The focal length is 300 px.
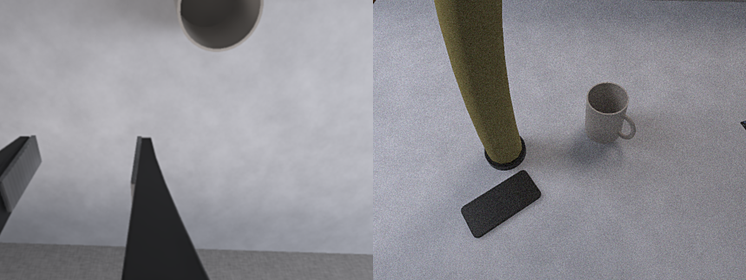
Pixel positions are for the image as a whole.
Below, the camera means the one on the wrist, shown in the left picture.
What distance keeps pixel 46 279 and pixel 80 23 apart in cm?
46.0

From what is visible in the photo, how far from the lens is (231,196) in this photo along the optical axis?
0.573 metres

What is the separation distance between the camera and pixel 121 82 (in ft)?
1.420

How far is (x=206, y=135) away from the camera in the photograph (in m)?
0.494

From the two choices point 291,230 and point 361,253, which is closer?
point 291,230

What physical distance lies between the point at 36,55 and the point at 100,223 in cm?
34.0

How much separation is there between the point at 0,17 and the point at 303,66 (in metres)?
0.421

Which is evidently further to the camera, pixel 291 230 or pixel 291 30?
pixel 291 230

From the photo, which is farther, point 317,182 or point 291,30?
point 317,182

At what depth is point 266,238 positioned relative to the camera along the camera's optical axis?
64.7 cm

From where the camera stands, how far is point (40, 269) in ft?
1.846

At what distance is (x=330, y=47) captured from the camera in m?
0.429

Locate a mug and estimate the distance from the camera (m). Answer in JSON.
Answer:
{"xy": [218, 5], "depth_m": 0.382}

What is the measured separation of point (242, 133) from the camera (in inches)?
19.54

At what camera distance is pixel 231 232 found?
2.058 ft

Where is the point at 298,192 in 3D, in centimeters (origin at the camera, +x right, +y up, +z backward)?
(21.5, -10.1, -58.0)

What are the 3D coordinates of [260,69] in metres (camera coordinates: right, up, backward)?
(0.109, 0.103, -0.438)

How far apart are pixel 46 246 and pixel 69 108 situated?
329 millimetres
